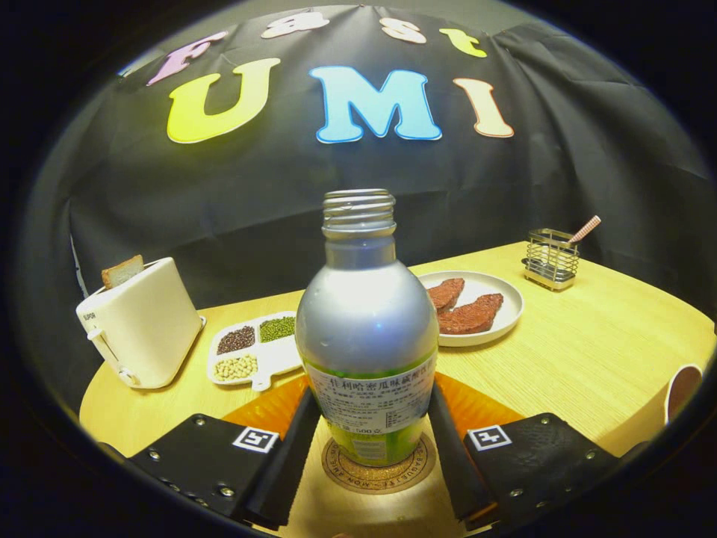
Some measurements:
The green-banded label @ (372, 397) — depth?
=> 85 mm
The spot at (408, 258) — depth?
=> 602 mm
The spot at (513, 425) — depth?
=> 59 mm
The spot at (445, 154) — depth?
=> 552 mm
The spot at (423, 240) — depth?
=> 602 mm
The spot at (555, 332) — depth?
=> 223 mm
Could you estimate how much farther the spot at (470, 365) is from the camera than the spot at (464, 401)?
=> 122 mm
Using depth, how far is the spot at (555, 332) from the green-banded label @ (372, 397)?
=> 279 mm
